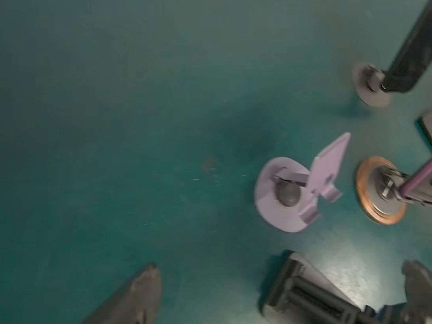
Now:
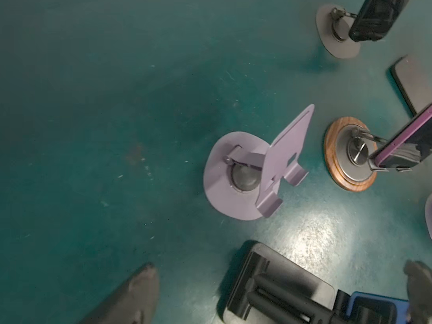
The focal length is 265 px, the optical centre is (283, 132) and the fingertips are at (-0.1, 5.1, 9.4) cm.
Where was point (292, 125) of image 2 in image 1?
[332, 146]
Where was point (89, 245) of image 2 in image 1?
[171, 228]
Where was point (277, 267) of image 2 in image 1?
[311, 274]
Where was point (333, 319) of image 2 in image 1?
[360, 314]
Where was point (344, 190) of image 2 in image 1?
[374, 221]
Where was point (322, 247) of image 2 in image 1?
[351, 270]
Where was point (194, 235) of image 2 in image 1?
[245, 235]
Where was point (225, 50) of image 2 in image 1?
[278, 93]
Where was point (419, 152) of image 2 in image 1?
out of view
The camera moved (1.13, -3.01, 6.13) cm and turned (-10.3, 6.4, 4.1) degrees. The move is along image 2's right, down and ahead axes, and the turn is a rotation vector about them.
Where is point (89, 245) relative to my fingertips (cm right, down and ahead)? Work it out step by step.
Same point in image 1: (171, 228)
Lens distortion: small
Corrected for the turn = (171, 228) rotated by (10.3, -6.4, -4.1) degrees = (147, 189)
Parallax in x = 147 - 89 = 58 px
Pixels from centre = 147 - 283 = -136 px
Depth = (focal length * move right - pixels from centre * move ahead) / parallax = (265 * 1.13 - (-136) * 6.13) / 58 = (299.45 - (-833.68)) / 58 = 1133.13 / 58 = 19.5 cm
Right of the camera ≈ -14.3 cm
Down from the camera ≈ 7.8 cm
Offset = (right, down, depth) - fingertips = (-14.3, 7.8, 19.5) - (-0.1, 5.1, 9.4) = (-14.2, 2.7, 10.1) cm
Between the fingers? no
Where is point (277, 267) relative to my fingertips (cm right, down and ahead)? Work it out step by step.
Same point in image 1: (311, 274)
Lens distortion: small
Corrected for the turn = (311, 274) rotated by (10.3, -6.4, -4.1) degrees = (288, 216)
Parallax in y = 216 - 267 = -51 px
Pixels from centre = 216 - 132 = 84 px
Depth = (focal length * move down - pixels from centre * move ahead) / parallax = (265 * (-3.01) - 84 * 6.13) / (-51) = (-797.65 - 514.92) / (-51) = -1312.57 / (-51) = 25.7 cm
Right of the camera ≈ -0.6 cm
Down from the camera ≈ 12.3 cm
Offset = (right, down, depth) - fingertips = (-0.6, 12.3, 25.7) - (-0.1, 5.1, 9.4) = (-0.5, 7.2, 16.3) cm
Between the fingers? no
